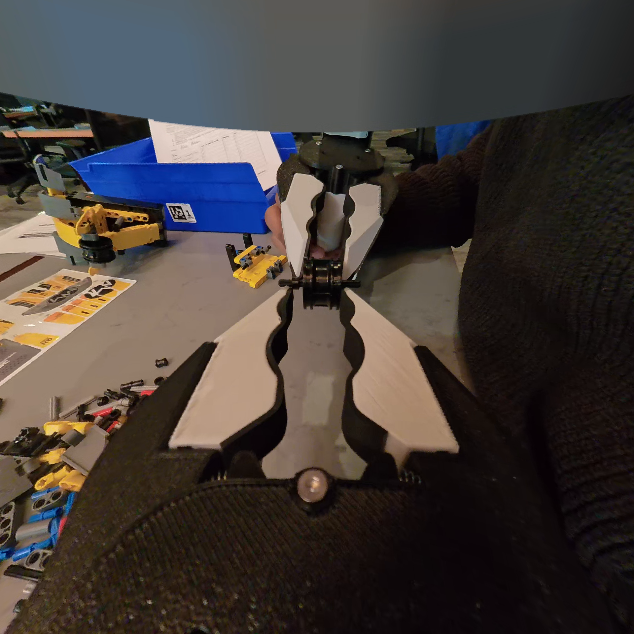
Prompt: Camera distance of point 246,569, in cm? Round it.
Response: About 4 centimetres

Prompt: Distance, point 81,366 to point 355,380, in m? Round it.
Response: About 0.28 metres

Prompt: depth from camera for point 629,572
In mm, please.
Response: About 91 millimetres

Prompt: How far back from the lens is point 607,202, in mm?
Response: About 110 millimetres

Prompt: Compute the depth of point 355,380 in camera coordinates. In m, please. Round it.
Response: About 0.08 metres

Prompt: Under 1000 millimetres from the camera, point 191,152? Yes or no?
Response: Yes

